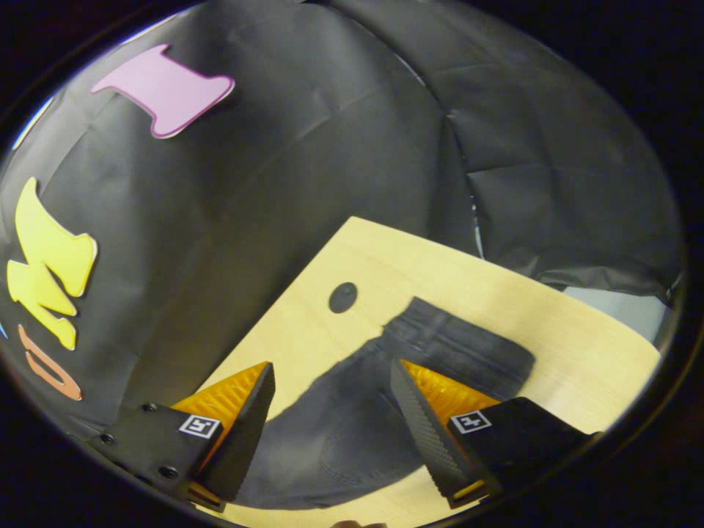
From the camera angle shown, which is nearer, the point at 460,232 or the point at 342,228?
the point at 342,228

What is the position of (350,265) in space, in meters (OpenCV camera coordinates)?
(-0.002, 0.003, 0.386)

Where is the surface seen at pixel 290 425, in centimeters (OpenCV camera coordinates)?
(-7.6, 24.4, 23.4)

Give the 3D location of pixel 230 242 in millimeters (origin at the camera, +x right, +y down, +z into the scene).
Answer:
(-220, -46, 386)

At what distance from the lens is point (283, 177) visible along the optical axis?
40.9 centimetres

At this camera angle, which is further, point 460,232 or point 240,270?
point 460,232

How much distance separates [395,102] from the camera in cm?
42.6

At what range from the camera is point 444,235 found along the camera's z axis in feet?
2.233

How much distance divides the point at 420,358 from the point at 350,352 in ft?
0.324

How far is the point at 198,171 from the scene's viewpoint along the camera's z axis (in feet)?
1.004

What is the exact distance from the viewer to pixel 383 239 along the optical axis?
379 millimetres

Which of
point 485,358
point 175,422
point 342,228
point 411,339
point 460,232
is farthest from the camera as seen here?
point 460,232

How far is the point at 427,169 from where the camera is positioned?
0.520m

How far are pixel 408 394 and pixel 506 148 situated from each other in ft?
2.339

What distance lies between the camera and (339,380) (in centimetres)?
24.9

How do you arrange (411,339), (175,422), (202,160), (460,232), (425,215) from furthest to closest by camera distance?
(460,232), (425,215), (202,160), (411,339), (175,422)

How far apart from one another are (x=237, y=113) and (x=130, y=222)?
0.953 ft

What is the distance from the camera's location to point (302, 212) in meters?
0.456

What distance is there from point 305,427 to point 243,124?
548 mm

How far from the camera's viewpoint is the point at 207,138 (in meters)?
0.293

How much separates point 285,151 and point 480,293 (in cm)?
41.9

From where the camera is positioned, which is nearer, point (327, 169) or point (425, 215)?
point (327, 169)

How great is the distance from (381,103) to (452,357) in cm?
56.2
